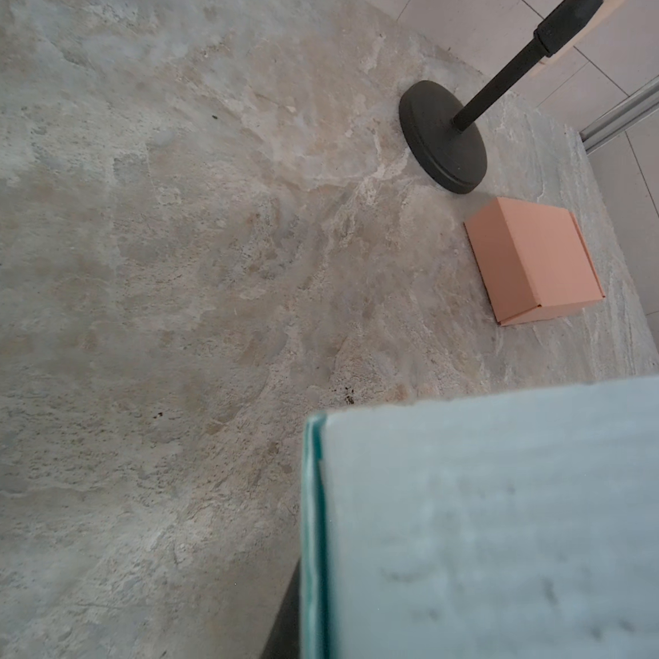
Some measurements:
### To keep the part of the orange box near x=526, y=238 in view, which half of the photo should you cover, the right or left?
left

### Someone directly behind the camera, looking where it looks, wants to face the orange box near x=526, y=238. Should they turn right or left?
right

